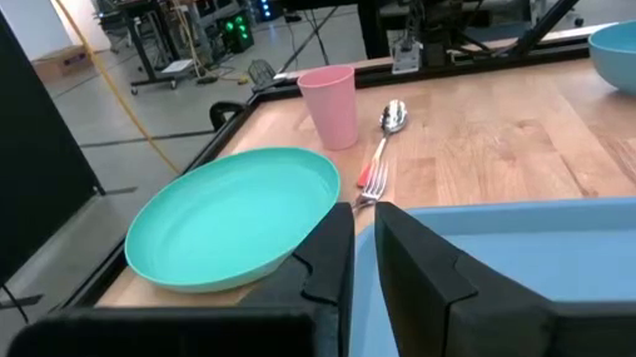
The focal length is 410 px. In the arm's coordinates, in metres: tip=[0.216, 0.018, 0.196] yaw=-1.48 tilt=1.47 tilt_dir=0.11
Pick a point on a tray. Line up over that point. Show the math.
Tray: pixel (572, 246)
Spot straight below the gripper: below the image
Gap right in the image ≈ 0.170 m
Gap up in the image ≈ 0.184 m
Image right, in the arm's axes = (cos(yaw), sin(yaw)) = (cos(-1.48), sin(-1.48)) = (0.091, -0.996)
Image up, in the arm's axes = (-sin(yaw), cos(yaw)) = (0.996, 0.091)
Move = gap right * image right + gap up * image up = 0.170 * (0.091, -0.996) + 0.184 * (0.996, 0.091) = (0.199, -0.153) m
New position = tip + move = (0.216, 0.018) + (0.199, -0.153) = (0.415, -0.135) m
Length of the move = sqrt(0.199^2 + (-0.153)^2) = 0.251 m
Lined up to begin with (within 0.02 m)? 0.251 >= 0.02, so no
